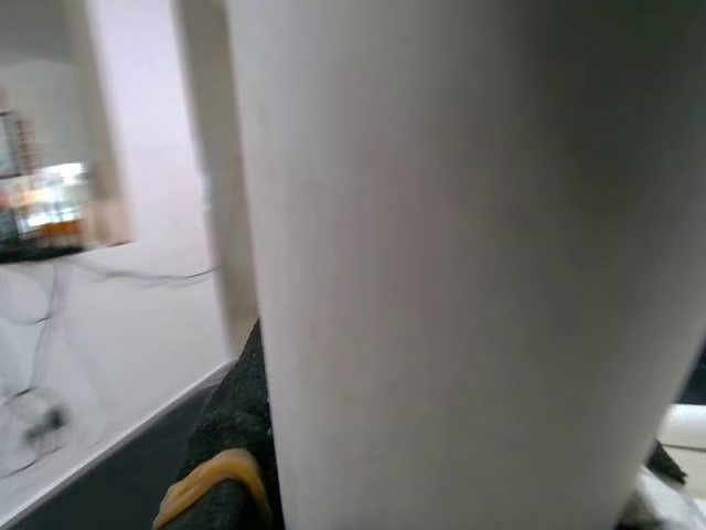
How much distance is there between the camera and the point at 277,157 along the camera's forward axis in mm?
54

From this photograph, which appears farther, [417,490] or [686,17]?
[417,490]

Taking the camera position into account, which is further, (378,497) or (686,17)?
(378,497)

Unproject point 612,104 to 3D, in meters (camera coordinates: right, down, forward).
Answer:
(0.025, -0.015, 0.042)

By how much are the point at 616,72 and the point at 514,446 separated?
4.4cm

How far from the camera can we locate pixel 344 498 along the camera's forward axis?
0.204 ft

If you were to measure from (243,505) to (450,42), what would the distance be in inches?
2.46

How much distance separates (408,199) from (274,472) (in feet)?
0.154

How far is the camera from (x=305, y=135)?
0.167 feet

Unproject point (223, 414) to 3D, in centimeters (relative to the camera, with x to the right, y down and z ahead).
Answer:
(-2.0, 2.4, 6.8)

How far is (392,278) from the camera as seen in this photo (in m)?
0.050

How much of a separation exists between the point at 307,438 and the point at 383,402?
1.4cm

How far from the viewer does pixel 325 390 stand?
58 mm

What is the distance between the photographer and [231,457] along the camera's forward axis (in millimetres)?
64

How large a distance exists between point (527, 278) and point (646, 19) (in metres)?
0.026

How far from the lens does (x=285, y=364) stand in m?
0.062

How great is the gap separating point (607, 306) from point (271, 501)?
0.054 m

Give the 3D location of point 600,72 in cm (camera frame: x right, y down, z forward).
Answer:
(2.3, -1.8, 4.1)

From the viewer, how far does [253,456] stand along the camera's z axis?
0.216 feet

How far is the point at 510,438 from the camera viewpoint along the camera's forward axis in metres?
0.056
